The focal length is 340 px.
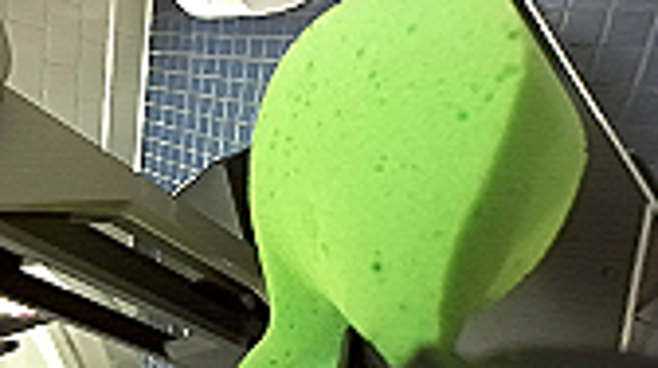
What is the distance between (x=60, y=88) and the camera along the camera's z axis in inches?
36.54

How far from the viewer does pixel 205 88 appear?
3.086 feet

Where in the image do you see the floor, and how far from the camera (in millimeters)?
(205, 88), 941 millimeters

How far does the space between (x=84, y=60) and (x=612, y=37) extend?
119.6cm

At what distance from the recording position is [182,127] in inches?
39.60

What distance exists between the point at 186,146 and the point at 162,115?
14.8 centimetres

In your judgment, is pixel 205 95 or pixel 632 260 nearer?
pixel 632 260

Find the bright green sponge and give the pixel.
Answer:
(413,178)

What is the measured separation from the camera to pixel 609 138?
0.262m

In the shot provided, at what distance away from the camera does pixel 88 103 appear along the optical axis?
0.994 meters

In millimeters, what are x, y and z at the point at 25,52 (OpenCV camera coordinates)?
(-732, -334, 844)

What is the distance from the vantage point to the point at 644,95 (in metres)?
0.465

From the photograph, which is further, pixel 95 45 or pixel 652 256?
pixel 95 45

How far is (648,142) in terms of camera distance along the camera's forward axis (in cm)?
46.8

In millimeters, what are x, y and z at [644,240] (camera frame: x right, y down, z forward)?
(240, 40, 251)

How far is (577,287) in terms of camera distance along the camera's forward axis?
10.75 inches

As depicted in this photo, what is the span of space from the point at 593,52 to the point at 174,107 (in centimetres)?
98.8

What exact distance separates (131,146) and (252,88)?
54.4 centimetres

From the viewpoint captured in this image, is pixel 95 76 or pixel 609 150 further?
pixel 95 76
